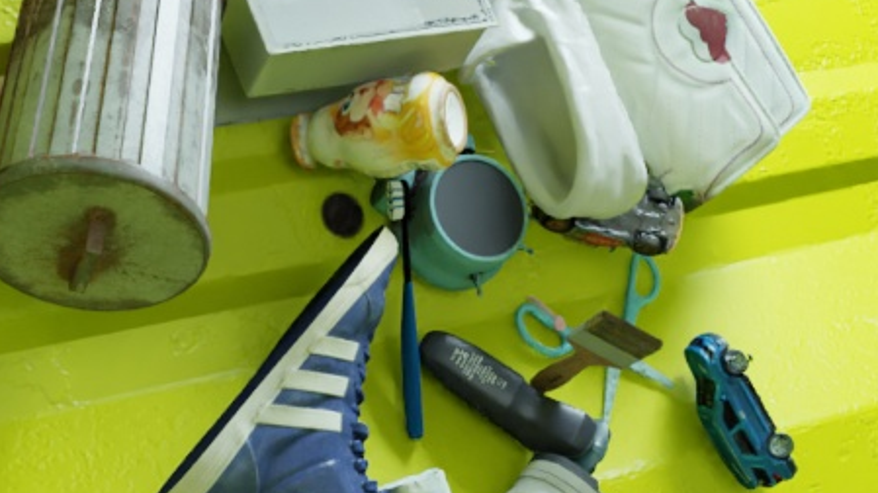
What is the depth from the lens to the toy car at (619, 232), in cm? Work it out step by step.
Opposite edges: (544, 228), (685, 205)
Real size across the view ≈ 9.9 cm
Apparent size = √((685 − 544)² + (228 − 205)²) = 143 px
Focal length ≈ 1790 px
Distance = focal length × real size / apparent size = 1790 × 9.9 / 143 = 123.9 cm
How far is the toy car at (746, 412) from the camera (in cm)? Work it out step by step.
Opposite edges: (696, 336), (775, 485)
Real size across the view ≈ 11.8 cm
Apparent size = √((775 − 696)² + (485 − 336)²) = 169 px
Distance = focal length × real size / apparent size = 1790 × 11.8 / 169 = 125.0 cm
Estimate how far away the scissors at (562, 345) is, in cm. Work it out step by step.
Opposite edges: (517, 335), (662, 277)
Real size across the view ≈ 10.9 cm
Apparent size = √((662 − 517)² + (335 − 277)²) = 156 px
Distance = focal length × real size / apparent size = 1790 × 10.9 / 156 = 125.1 cm
